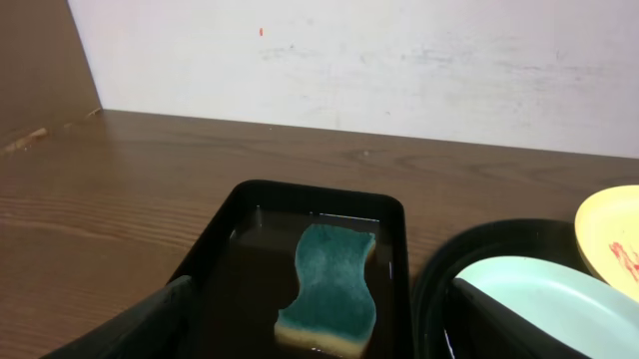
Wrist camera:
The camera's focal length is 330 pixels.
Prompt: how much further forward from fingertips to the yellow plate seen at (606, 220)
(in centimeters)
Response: 22.5 cm

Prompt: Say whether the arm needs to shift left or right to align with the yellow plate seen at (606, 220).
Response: right

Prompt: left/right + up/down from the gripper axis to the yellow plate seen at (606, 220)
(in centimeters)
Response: 31.0 cm to the right, 12.1 cm down

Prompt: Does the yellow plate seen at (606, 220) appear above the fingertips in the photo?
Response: yes

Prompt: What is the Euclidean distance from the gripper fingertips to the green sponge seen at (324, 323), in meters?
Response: 0.163 m

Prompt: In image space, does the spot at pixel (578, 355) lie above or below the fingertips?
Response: below

